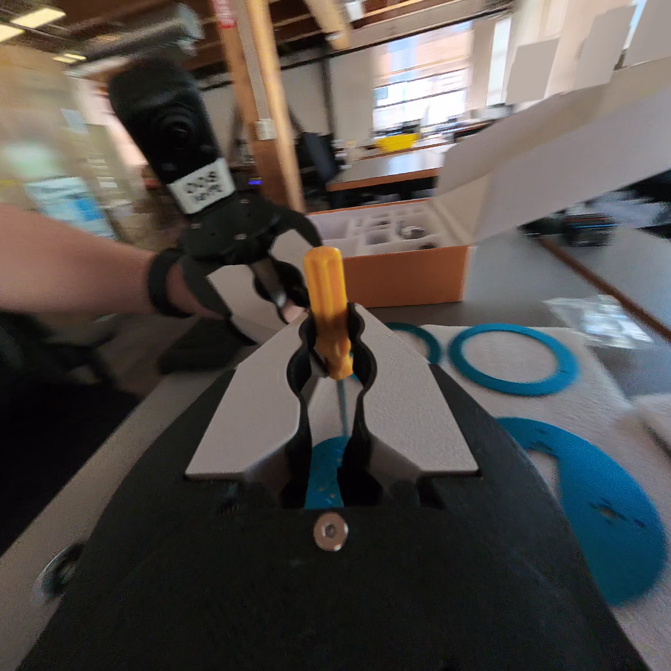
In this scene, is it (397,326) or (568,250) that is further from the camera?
(568,250)

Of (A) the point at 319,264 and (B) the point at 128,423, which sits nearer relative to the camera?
(A) the point at 319,264

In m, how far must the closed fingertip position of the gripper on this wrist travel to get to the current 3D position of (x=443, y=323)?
0.273

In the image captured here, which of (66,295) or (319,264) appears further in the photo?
(66,295)

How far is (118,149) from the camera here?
102.13 inches

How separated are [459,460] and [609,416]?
26.2 cm

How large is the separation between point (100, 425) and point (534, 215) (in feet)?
3.041

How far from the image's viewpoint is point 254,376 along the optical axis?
0.298ft

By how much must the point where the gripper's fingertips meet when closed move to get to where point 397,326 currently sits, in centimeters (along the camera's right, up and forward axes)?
(8.6, -0.1, 22.6)

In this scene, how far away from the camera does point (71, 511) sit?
0.237 meters

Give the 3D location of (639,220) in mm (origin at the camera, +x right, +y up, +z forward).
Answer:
(2506, 949, 2319)

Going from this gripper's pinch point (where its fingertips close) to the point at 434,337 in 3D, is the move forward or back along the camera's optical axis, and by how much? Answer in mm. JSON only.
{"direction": "forward", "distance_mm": 194}

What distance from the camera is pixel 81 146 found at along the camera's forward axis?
7.541 feet

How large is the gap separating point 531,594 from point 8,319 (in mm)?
1170

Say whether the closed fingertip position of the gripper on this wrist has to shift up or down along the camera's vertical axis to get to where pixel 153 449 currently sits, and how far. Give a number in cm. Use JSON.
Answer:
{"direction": "down", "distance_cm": 4.1}

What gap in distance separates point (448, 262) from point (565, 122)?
17.11 inches

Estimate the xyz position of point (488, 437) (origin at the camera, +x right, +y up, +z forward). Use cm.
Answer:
(3.9, -2.6, 7.1)

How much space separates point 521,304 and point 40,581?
21.54 inches

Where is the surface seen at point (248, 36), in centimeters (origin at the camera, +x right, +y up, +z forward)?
(-61.0, 209.1, 196.9)

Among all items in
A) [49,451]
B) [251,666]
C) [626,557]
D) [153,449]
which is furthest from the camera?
[49,451]

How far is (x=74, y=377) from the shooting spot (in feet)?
2.915

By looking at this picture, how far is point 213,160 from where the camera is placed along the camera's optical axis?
0.186m

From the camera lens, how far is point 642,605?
14.6 centimetres

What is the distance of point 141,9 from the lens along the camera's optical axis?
4656 millimetres

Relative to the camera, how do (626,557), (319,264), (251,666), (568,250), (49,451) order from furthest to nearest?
(49,451) → (568,250) → (626,557) → (319,264) → (251,666)

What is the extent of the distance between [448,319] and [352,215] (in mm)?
397

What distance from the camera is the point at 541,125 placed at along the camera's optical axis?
1.763 ft
